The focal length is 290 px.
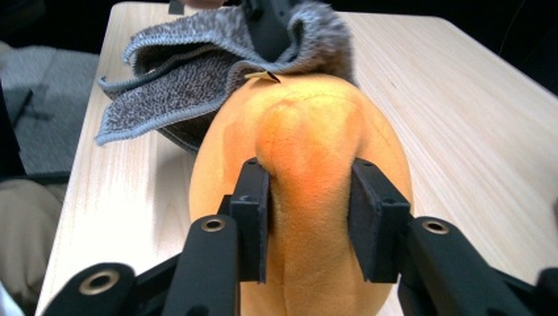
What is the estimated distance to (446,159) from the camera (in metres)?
0.29

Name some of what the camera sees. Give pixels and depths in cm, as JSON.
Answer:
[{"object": "orange plush", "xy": [309, 150], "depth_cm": 8.5}]

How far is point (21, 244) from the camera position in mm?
246

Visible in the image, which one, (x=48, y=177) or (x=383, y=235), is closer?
(x=383, y=235)

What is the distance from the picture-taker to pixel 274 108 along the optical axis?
92mm

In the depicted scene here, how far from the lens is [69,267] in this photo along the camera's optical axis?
17.1cm

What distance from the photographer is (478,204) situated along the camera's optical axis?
25.2cm

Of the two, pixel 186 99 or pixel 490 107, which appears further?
pixel 490 107

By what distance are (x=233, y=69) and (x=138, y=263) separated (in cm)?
13.3

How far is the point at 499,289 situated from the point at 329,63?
0.359 ft

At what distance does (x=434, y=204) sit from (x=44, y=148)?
4.107 feet

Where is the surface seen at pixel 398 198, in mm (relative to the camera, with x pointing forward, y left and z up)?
(72, -30, -10)

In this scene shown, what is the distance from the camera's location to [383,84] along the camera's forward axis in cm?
36.7

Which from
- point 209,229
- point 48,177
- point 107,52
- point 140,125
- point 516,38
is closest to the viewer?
point 209,229

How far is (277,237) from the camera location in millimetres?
86

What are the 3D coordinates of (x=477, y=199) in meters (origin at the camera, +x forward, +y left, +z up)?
(0.256, -0.179, -0.037)

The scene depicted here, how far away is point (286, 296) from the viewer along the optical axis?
0.292ft
